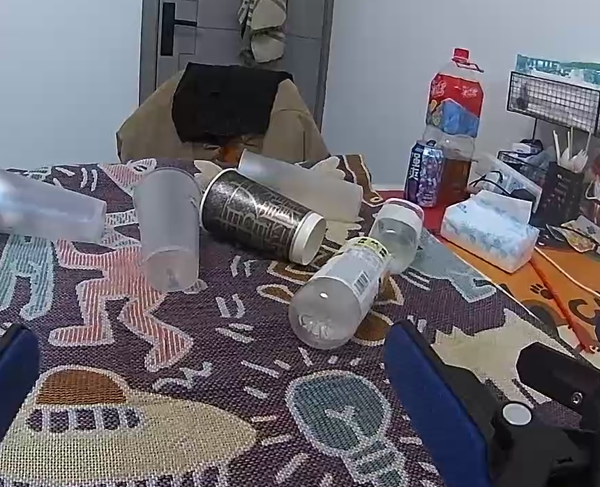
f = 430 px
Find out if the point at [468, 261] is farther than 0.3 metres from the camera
Yep
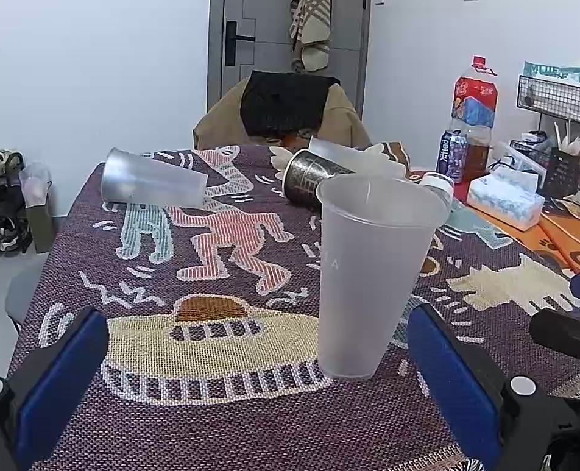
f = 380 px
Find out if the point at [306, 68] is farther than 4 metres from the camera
Nope
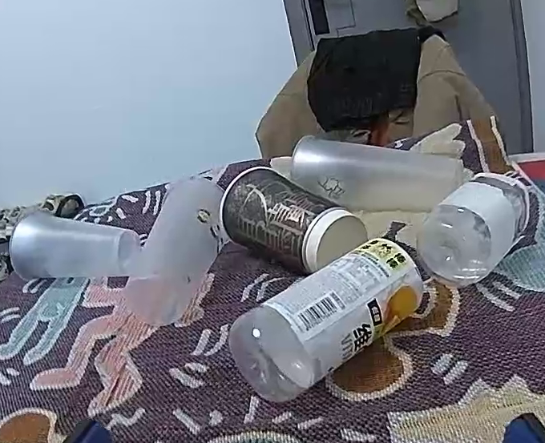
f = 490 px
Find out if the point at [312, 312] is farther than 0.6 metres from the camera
Nope
